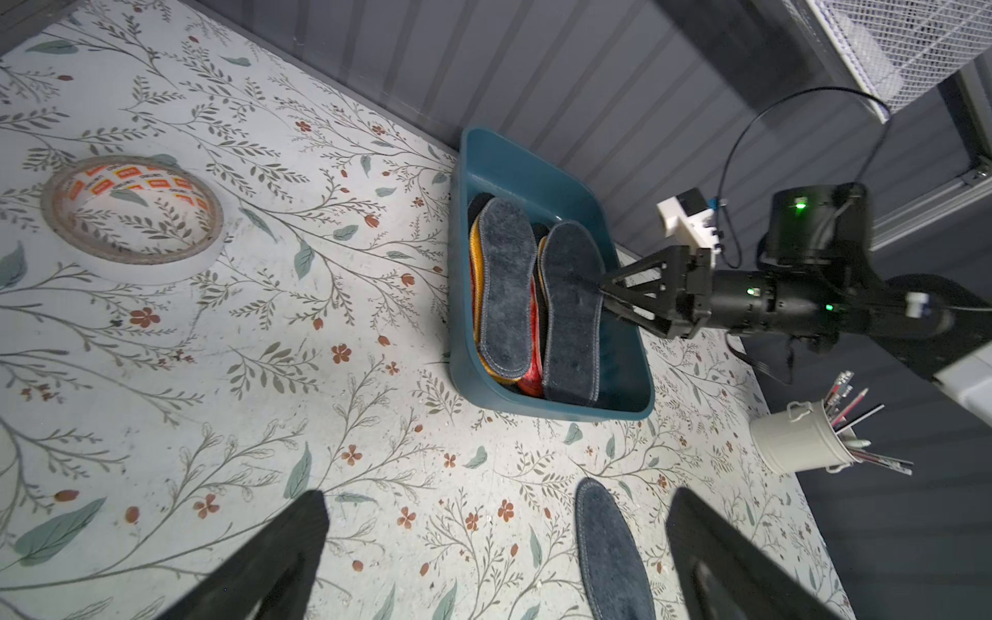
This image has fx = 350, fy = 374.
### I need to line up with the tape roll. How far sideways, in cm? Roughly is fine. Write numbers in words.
twenty-seven centimetres left

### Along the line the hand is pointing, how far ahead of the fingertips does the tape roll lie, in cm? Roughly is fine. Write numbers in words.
twenty centimetres

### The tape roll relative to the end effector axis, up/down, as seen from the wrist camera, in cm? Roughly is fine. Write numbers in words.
three centimetres up

